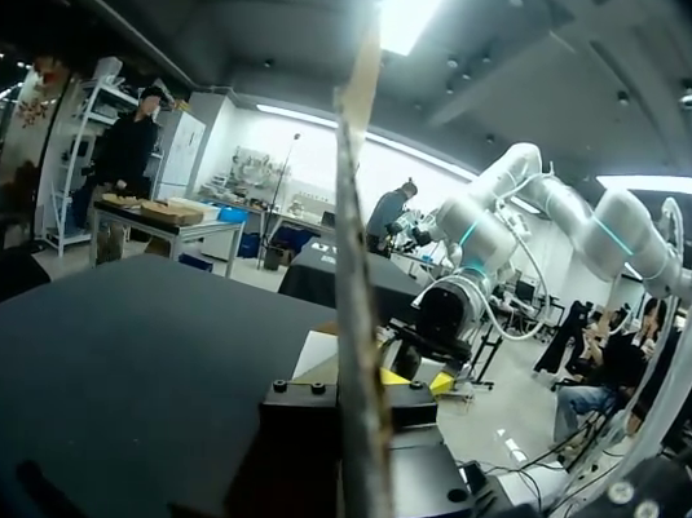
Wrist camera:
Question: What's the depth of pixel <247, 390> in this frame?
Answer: 0.32 m

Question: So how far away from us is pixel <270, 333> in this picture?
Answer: 0.51 m

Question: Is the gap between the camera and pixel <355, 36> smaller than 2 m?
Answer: no

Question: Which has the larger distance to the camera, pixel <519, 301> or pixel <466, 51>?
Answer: pixel <466, 51>

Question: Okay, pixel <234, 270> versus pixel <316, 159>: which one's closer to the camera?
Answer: pixel <234, 270>

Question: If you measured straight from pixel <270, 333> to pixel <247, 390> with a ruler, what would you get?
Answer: 0.19 m

